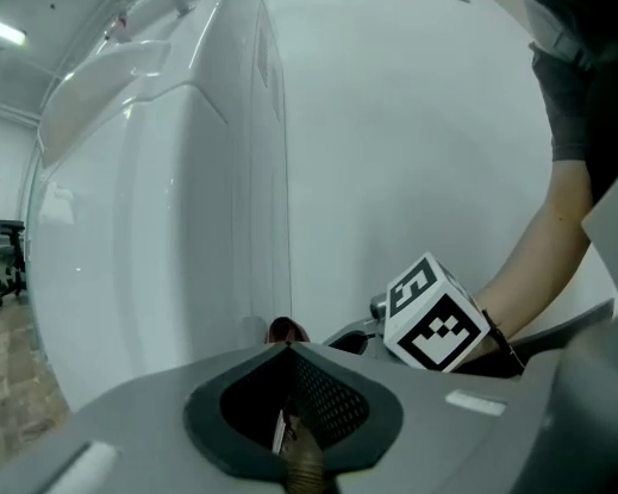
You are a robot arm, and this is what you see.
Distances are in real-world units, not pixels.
Report the point-to-point distance between pixel (x=419, y=138) and pixel (x=293, y=295). Reply in plain English.
Answer: The 3D distance between pixel (x=419, y=138) and pixel (x=293, y=295) comes to 41.7 centimetres.
Need to know the nearer one: pixel (x=364, y=326) or pixel (x=293, y=295). Reply in plain English.
Answer: Out of pixel (x=364, y=326) and pixel (x=293, y=295), closest to the camera is pixel (x=364, y=326).
What depth does the camera see pixel (x=298, y=401) at? Reply in plain English.
Answer: Pixel (x=298, y=401) sits 8.6 centimetres from the camera.
Does the gap between the lens and pixel (x=169, y=127) exceed 20 centimetres?
Answer: no
